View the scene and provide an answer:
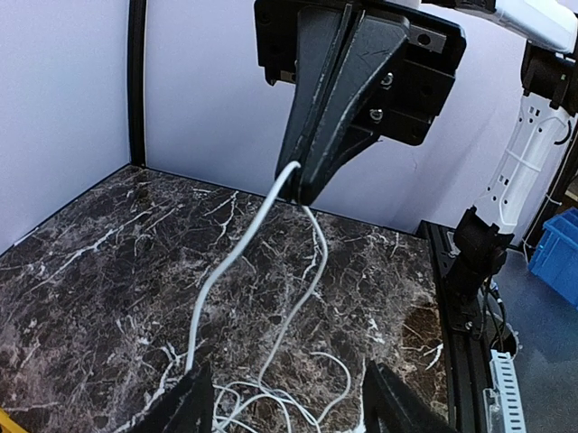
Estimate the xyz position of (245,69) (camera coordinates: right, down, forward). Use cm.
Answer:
(-7.5, -30.7, 59.2)

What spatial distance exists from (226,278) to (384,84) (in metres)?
0.368

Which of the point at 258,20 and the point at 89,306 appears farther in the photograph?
the point at 89,306

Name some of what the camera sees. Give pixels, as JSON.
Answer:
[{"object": "white cable", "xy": [236, 256]}]

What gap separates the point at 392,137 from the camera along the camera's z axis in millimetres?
155

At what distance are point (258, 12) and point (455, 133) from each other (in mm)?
568

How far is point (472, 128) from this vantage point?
1.751ft

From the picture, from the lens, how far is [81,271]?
0.395 meters

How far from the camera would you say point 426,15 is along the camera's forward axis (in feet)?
0.358

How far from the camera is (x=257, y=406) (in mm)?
285

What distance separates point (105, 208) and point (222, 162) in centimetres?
29.8

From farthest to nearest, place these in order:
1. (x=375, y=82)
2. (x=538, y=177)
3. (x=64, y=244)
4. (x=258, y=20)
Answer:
(x=538, y=177)
(x=64, y=244)
(x=258, y=20)
(x=375, y=82)

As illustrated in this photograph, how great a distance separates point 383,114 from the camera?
0.140 m

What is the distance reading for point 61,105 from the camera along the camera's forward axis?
0.470 metres

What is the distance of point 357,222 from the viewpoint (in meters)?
0.612

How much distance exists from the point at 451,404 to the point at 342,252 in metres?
0.306

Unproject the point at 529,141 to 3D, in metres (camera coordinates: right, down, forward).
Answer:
(0.321, -0.099, 0.303)

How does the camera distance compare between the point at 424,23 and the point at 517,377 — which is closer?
the point at 424,23
